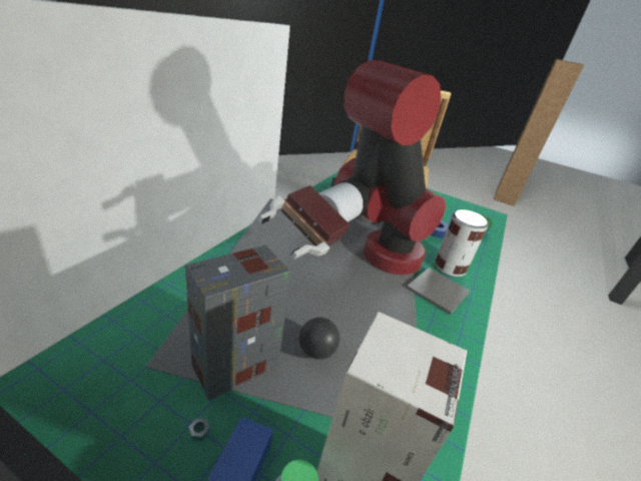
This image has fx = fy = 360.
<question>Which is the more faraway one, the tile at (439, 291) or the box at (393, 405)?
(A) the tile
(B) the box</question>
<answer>A</answer>
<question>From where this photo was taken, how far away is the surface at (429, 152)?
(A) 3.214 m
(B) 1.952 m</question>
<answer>B</answer>
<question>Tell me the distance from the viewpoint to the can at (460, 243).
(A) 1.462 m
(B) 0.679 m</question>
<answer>B</answer>
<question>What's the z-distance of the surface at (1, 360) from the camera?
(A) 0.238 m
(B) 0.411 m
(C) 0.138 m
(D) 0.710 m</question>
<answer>D</answer>
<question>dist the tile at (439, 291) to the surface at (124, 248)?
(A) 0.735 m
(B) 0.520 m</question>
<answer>A</answer>
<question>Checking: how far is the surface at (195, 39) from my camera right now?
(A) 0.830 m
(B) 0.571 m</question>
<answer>A</answer>
